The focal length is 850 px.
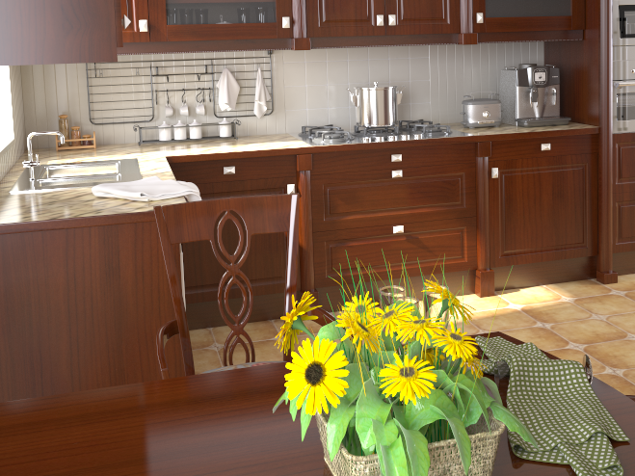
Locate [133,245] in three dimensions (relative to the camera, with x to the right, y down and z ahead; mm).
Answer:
(-542, 17, 2594)

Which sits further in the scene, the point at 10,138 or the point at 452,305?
the point at 10,138

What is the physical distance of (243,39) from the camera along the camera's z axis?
153 inches

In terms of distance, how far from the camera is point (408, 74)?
15.0 ft

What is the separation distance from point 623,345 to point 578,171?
3.55 feet

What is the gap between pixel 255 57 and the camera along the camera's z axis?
14.2 ft

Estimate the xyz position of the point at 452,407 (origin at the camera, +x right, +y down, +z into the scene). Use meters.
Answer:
(0.16, 0.19, 1.01)

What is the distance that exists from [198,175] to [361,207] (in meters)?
0.78

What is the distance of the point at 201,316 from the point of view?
13.2ft

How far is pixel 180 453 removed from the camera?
1217 mm

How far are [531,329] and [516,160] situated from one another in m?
0.88

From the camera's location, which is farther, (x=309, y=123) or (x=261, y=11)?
(x=309, y=123)

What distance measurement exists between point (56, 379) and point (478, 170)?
7.49ft

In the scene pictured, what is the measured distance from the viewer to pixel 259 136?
172 inches

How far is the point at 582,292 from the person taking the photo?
14.0ft

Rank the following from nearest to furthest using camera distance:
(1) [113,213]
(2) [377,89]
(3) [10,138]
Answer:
(1) [113,213], (3) [10,138], (2) [377,89]

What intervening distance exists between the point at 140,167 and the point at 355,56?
1.52 m

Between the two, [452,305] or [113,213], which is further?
[113,213]

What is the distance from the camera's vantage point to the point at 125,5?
3728 mm

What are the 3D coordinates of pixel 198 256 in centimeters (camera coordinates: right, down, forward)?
(-53, 8, 393)

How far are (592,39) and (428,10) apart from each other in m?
0.89

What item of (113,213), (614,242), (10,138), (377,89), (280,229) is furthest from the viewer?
(614,242)

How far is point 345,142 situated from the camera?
4.00m
